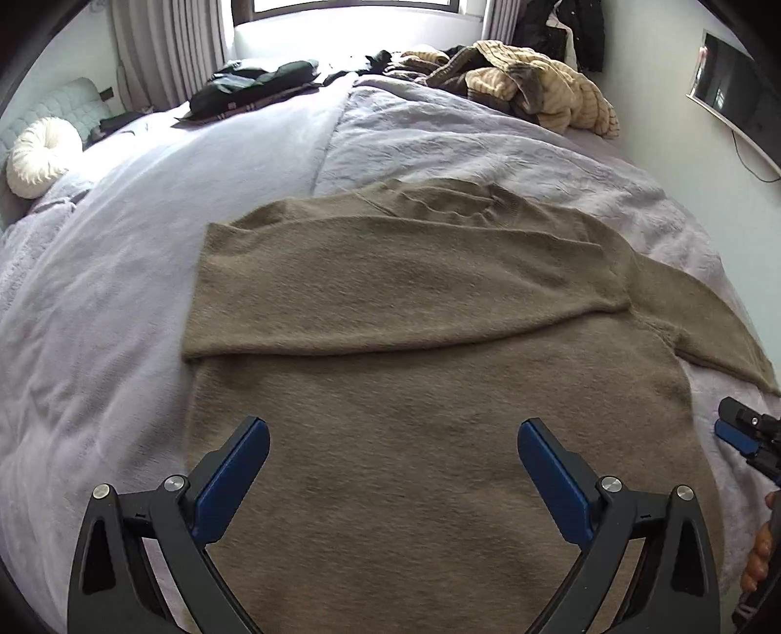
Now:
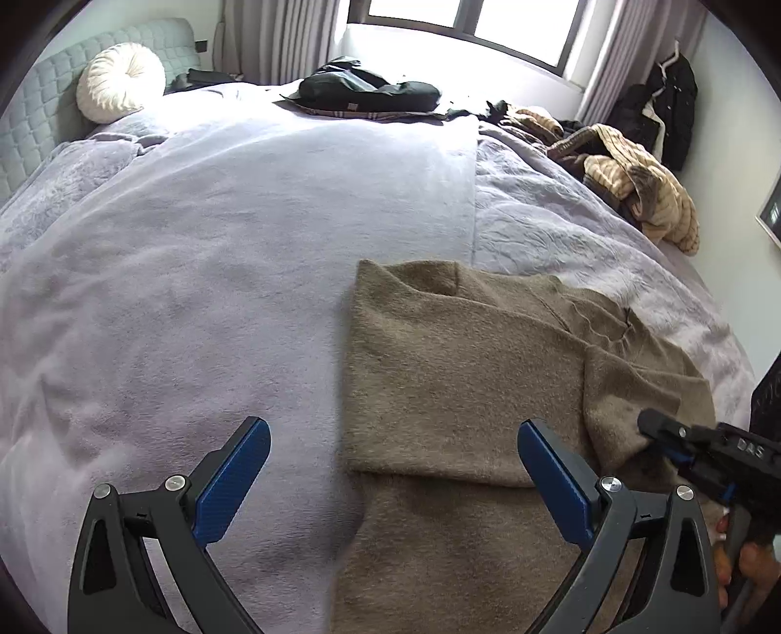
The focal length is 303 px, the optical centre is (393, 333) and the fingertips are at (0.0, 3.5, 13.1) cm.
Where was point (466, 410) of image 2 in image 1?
[271, 301]
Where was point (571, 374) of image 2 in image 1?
[395, 250]
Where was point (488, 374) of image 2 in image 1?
[294, 270]
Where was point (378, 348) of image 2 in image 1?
[212, 279]
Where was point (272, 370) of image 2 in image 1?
[153, 317]
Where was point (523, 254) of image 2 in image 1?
[363, 172]
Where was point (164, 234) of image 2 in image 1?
[91, 260]
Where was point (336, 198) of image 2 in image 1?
[205, 187]
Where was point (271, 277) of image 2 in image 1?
[155, 260]
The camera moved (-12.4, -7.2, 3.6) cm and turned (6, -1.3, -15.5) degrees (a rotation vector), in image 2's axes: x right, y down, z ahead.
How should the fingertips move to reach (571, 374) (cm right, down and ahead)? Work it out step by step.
Match in image 1: (395, 250)
Lens distortion: too large to triangulate
Estimated depth ≈ 21.5 cm
Right of the camera ≈ 14.6 cm
Down from the camera ≈ 3.3 cm
From the fingertips = (right, down, depth) − fingertips = (14.6, 3.3, 21.5) − (0.0, 3.5, 13.1) = (14.6, -0.2, 8.4) cm
Between the fingers? no
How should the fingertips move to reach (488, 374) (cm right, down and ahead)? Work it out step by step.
Match in image 1: (294, 270)
Lens distortion: small
With the camera's turn undone = (294, 270) rotated by (-6, 1.3, 15.5) degrees = (319, 280)
Disparity in x = 319 − 488 = -169 px
Pixels from centre = 319 − 393 = -74 px
Depth = (focal length × move right − pixels from centre × move ahead) ÷ disparity = (303 × (-12.4) − (-74) × 3.6) ÷ (-169) = (-3757.2 − (-266.4)) ÷ (-169) = -3490.8 ÷ (-169) = 20.7 cm
Right of the camera ≈ 6.8 cm
Down from the camera ≈ 2.9 cm
From the fingertips = (right, down, depth) − fingertips = (6.8, 2.9, 20.7) − (0.0, 3.5, 13.1) = (6.8, -0.6, 7.6) cm
Between the fingers? no
